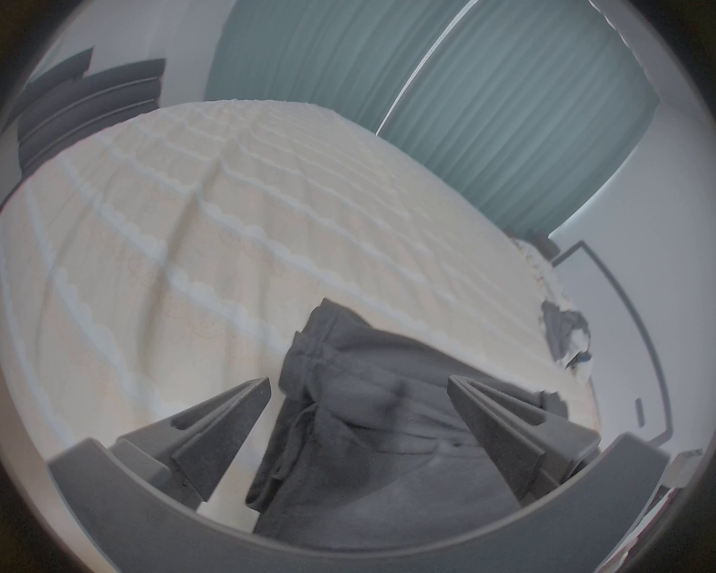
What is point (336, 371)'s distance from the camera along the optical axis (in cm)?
11.7

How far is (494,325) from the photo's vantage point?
11.54 inches

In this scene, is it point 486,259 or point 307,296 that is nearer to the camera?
point 307,296

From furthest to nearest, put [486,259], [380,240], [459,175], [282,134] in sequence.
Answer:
[459,175]
[486,259]
[282,134]
[380,240]

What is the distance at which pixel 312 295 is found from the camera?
16.2 cm

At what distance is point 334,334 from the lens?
127 mm

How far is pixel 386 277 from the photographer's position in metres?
0.221

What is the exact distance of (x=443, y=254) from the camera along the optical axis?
1.110ft

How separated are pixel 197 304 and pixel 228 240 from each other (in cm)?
6.5

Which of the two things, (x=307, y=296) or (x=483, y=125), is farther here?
(x=483, y=125)

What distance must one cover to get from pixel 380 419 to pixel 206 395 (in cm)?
11.0

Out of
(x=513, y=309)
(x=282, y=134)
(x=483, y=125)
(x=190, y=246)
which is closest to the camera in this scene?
(x=190, y=246)

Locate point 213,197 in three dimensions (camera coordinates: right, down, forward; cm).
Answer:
(-14.9, -9.3, 16.3)

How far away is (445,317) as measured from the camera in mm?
233

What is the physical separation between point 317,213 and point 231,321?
16.1 centimetres

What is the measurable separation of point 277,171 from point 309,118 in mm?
505

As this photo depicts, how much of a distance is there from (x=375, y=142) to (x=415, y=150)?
656mm

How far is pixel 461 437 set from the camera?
131 millimetres

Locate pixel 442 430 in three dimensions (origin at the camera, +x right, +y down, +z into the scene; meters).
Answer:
(0.070, 0.118, 0.128)

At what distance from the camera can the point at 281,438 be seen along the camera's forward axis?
91 millimetres

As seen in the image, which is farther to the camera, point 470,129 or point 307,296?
point 470,129

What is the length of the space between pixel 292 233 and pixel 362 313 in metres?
0.108

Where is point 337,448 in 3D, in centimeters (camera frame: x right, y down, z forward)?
(-1.1, 9.3, 9.1)
